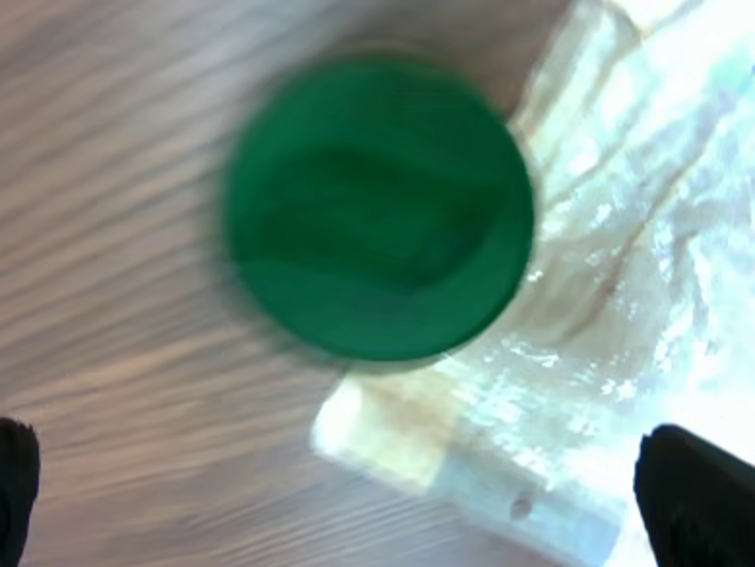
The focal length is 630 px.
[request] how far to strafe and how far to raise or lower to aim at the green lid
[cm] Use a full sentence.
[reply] Aligning the claw with the green lid in the gripper's frame takes 0.8 cm to the right and 2.3 cm up.
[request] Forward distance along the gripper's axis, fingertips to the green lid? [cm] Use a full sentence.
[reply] Counting only the direction the gripper points, the green lid is ahead of the jaw tips by 4.4 cm.
